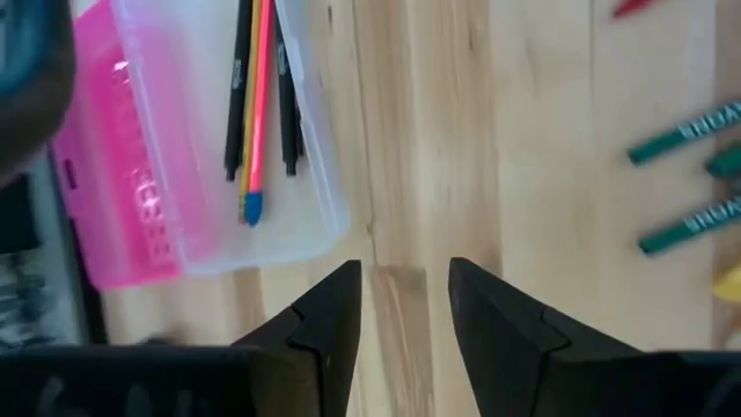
### Would the test x > width / 2 evaluate to true for the yellow marker located at (248, 167)?
no

### I want a half-size crop that excludes the yellow marker located at (248, 167). Which half do I discard, left or right?
left

